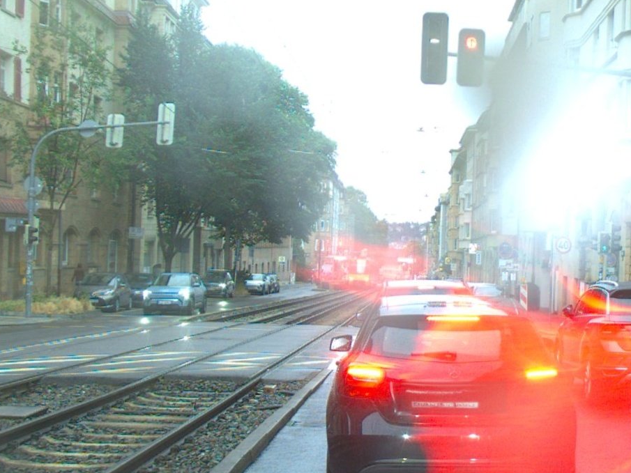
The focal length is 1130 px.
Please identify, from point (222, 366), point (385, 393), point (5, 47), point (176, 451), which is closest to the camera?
point (385, 393)

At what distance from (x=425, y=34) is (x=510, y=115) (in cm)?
5163

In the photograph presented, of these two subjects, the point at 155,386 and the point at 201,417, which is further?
the point at 155,386

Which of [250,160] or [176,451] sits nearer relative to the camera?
[176,451]

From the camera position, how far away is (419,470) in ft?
24.2

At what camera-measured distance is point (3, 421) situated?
40.8ft

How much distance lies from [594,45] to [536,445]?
38959 millimetres

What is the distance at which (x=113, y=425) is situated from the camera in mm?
12669

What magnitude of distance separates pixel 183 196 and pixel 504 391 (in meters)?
50.0

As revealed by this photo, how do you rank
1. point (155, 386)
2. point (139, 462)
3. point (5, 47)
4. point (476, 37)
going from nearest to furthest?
point (139, 462) < point (155, 386) < point (476, 37) < point (5, 47)

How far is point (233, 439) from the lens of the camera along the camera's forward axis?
10806mm

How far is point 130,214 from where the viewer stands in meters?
68.7

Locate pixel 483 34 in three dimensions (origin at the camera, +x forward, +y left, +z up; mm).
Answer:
(21698, -3247, 3725)

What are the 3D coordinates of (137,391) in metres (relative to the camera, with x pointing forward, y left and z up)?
(15.65, 2.41, -2.02)

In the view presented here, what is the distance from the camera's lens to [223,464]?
9.01 meters

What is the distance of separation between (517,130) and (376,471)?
6600 cm

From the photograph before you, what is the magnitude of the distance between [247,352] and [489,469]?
49.4 ft

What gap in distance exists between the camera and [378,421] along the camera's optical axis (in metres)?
7.49

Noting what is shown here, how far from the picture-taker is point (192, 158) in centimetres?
5497

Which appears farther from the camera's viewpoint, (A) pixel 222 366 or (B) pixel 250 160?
(B) pixel 250 160

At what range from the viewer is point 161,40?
194 feet

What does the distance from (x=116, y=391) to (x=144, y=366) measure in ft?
6.24

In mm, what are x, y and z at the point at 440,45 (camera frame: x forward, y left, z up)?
(21740, -2416, 3515)
